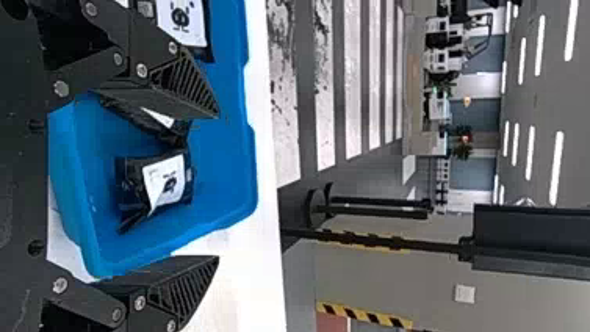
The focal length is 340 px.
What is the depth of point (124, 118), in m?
0.332
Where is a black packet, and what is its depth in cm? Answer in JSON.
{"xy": [152, 177], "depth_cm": 32.9}
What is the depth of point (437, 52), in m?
8.644
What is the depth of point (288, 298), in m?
2.411
